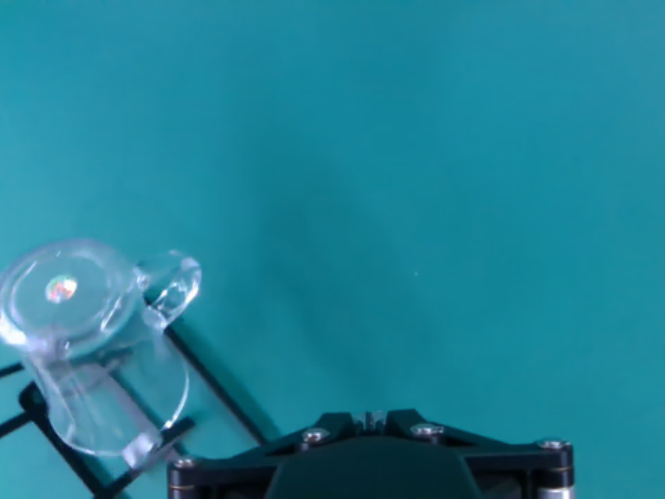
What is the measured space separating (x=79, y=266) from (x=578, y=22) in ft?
1.22

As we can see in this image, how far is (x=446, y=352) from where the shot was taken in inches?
17.86

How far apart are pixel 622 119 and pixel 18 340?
41.0cm

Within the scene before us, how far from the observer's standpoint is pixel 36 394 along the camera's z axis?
46.9 cm

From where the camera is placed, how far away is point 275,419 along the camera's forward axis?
461 mm

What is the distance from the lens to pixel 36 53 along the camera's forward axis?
46.5 cm

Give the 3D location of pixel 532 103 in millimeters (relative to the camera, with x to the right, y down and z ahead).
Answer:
(145, -106, 448)

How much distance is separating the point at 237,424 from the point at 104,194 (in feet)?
0.63

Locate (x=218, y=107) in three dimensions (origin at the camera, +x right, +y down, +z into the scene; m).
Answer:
(-0.082, -0.102, 0.460)

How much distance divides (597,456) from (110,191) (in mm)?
404

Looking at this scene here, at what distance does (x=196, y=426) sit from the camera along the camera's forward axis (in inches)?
18.26

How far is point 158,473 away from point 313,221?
21.5cm

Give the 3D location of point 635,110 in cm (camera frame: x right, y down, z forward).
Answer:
(22.0, -10.1, 44.5)

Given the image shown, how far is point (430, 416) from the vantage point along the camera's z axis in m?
0.46

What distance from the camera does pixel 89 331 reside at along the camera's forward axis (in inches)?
12.59

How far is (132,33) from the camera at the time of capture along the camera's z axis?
1.516 feet

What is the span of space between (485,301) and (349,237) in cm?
11.0

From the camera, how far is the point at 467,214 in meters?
0.45
